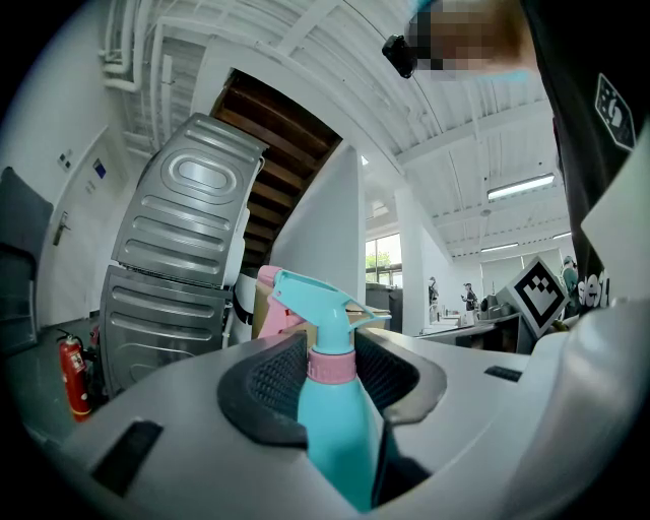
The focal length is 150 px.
Work out how far the spot at pixel (x=230, y=251) is from the camera's viewpoint. Use metres. A rough figure will do. Just the number. -> 0.6
I need to know: is the spot at pixel (x=407, y=173) over 3 metres from the camera? Return a boolean. -> false
So is the spot at pixel (x=257, y=192) further from the camera than 0.9 metres, would you say? Return a boolean. -> true
What's the depth of the spot at pixel (x=377, y=155) in this frame (metres)? A rough figure will do. Just the number. -> 1.4
If I'm looking through this camera, how far away is the spot at pixel (x=235, y=148) (metres)? A rough figure will do. Just the number. -> 0.6
